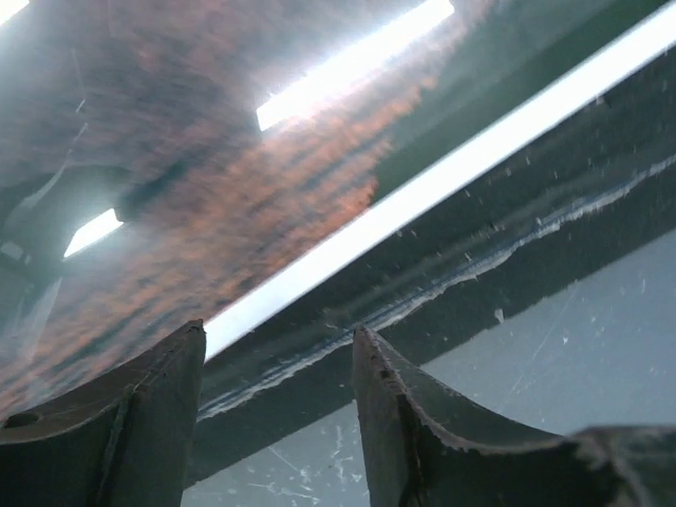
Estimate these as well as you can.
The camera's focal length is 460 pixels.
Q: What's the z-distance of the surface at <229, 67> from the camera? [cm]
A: 15.2 cm
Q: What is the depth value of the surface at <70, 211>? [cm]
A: 15.7 cm
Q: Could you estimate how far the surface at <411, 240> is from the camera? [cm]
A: 22.1 cm
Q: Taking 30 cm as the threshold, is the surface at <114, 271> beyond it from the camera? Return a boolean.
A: false
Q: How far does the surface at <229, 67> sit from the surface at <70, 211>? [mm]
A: 77 mm
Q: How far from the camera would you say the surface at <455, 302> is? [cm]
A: 24.8 cm
